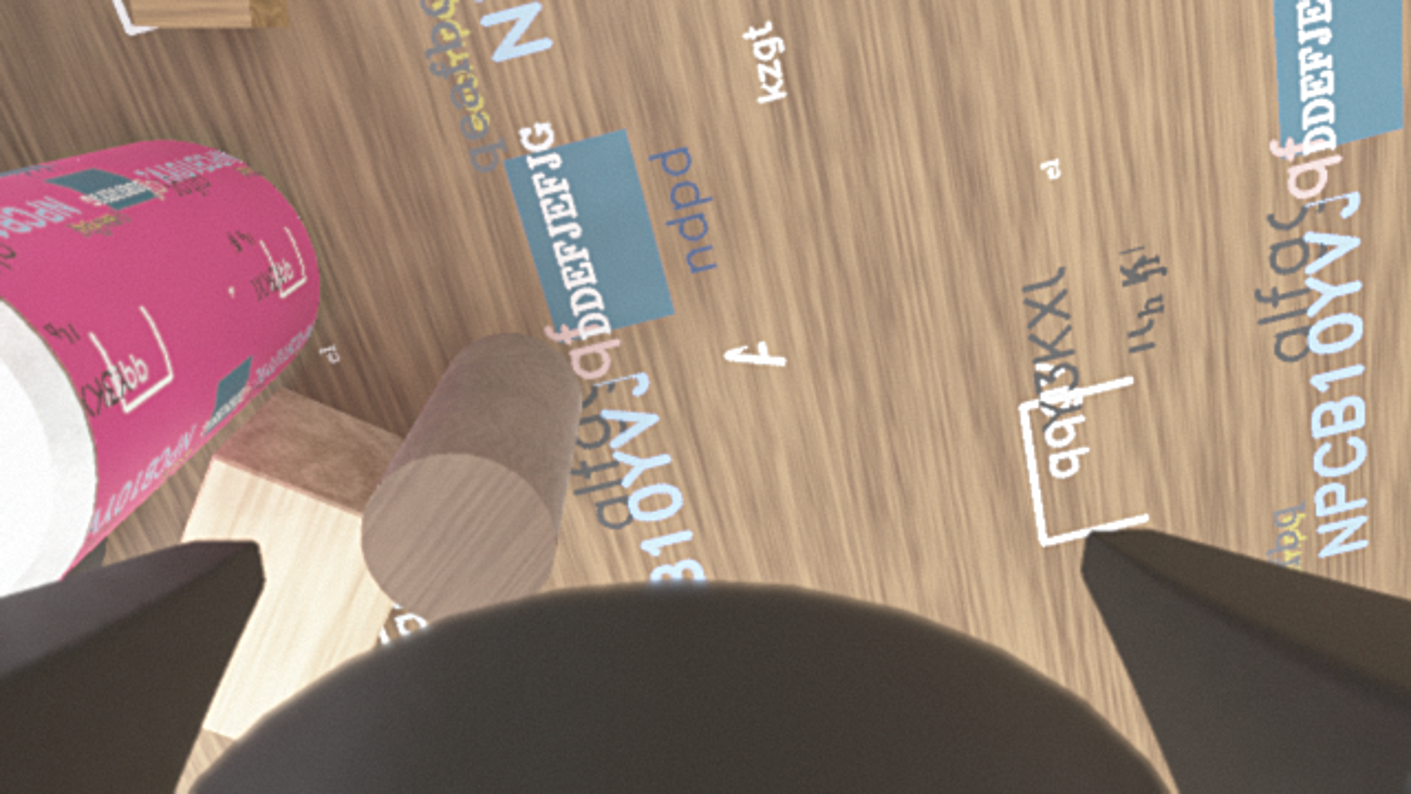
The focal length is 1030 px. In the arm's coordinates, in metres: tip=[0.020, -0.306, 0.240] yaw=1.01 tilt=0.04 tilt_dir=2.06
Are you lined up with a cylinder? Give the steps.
Cylinder: pixel (477, 481)
Spot straight below the gripper: (662, 260)
Offset right in the image: about -0.038 m
Offset up in the image: about -0.025 m
Image right, in the arm's axes = (cos(yaw), sin(yaw)) = (cos(1.01), sin(1.01)) = (0.532, 0.847)
Image up, in the arm's axes = (-sin(yaw), cos(yaw)) = (-0.847, 0.532)
Move = offset right * image right + offset up * image up = -0.038 * (0.532, 0.847) + (-0.025) * (-0.847, 0.532) = (0.001, -0.045) m
Goal = tip + move = (0.020, -0.306) + (0.001, -0.045) = (0.021, -0.351) m
Distance to move = sqrt(0.001^2 + (-0.045)^2) = 0.045 m
Lined up (within 0.02 m)? 0.045 >= 0.02, so no
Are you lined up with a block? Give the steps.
Block: pixel (307, 545)
Spot straight below the gripper: (662, 260)
Offset right in the image: about -0.085 m
Offset up in the image: about -0.057 m
Image right, in the arm's axes = (cos(yaw), sin(yaw)) = (cos(1.01), sin(1.01)) = (0.532, 0.847)
Image up, in the arm's axes = (-sin(yaw), cos(yaw)) = (-0.847, 0.532)
Move = offset right * image right + offset up * image up = -0.085 * (0.532, 0.847) + (-0.057) * (-0.847, 0.532) = (0.003, -0.102) m
Goal = tip + move = (0.020, -0.306) + (0.003, -0.102) = (0.023, -0.408) m
Distance to move = sqrt(0.003^2 + (-0.102)^2) = 0.102 m
Lined up (within 0.02 m)? 0.102 >= 0.02, so no
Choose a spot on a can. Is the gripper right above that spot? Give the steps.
Can: pixel (133, 331)
Spot straight below the gripper: (662, 260)
Offset right in the image: about -0.090 m
Offset up in the image: about 0.010 m, after correcting for the viewing angle (in raw pixels, the point is below the landing spot)
Image right, in the arm's axes = (cos(yaw), sin(yaw)) = (cos(1.01), sin(1.01)) = (0.532, 0.847)
Image up, in the arm's axes = (-sin(yaw), cos(yaw)) = (-0.847, 0.532)
Move = offset right * image right + offset up * image up = -0.090 * (0.532, 0.847) + 0.010 * (-0.847, 0.532) = (-0.056, -0.071) m
Goal = tip + move = (0.020, -0.306) + (-0.056, -0.071) = (-0.036, -0.377) m
Distance to move = sqrt((-0.056)^2 + (-0.071)^2) = 0.090 m
Lined up (within 0.02 m)? 0.090 >= 0.02, so no
